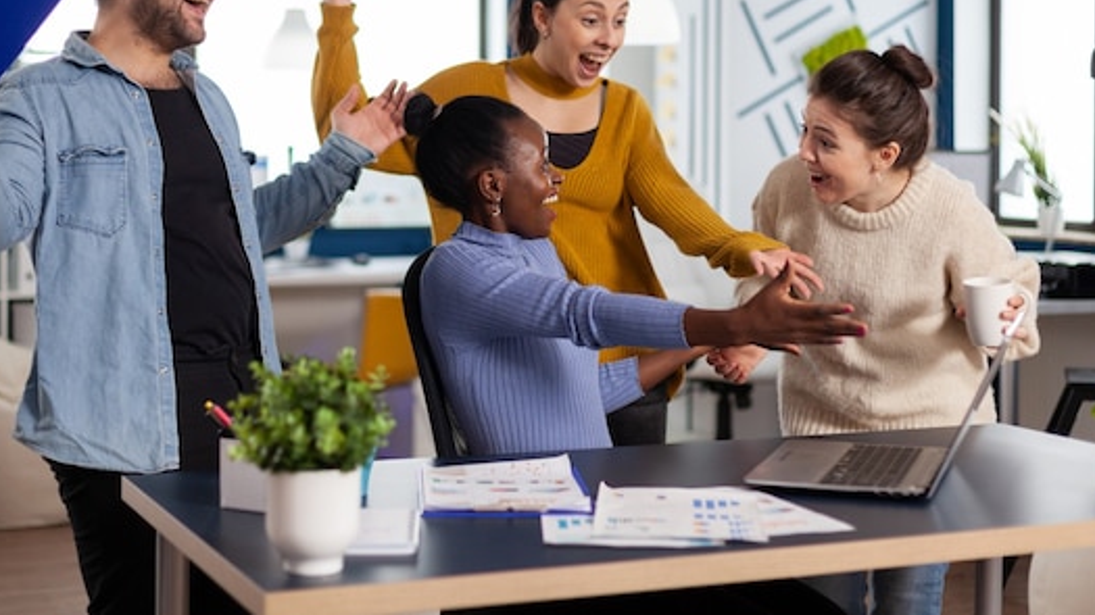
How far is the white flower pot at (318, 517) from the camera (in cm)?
179.3
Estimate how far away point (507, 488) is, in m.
2.236
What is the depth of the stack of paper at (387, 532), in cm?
197.3
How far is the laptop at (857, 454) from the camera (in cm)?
236.9
